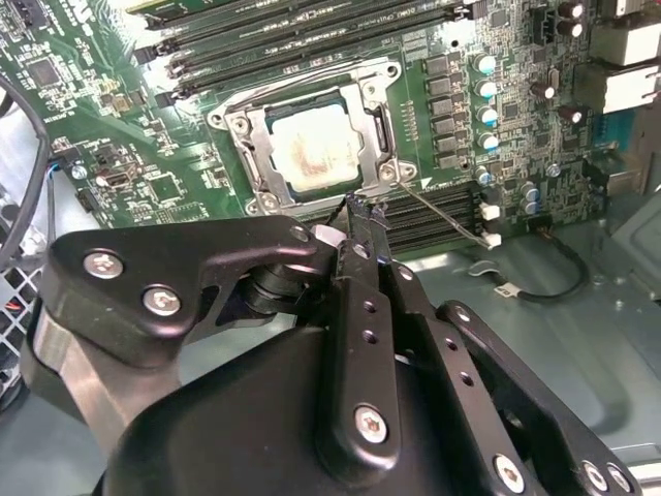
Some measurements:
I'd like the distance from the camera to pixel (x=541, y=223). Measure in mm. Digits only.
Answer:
255
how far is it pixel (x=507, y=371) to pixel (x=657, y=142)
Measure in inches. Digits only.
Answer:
7
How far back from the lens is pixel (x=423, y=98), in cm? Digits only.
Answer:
21
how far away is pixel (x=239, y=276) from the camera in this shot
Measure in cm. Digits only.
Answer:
10
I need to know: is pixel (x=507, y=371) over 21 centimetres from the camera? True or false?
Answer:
False.
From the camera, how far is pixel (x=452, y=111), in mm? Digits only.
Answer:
215
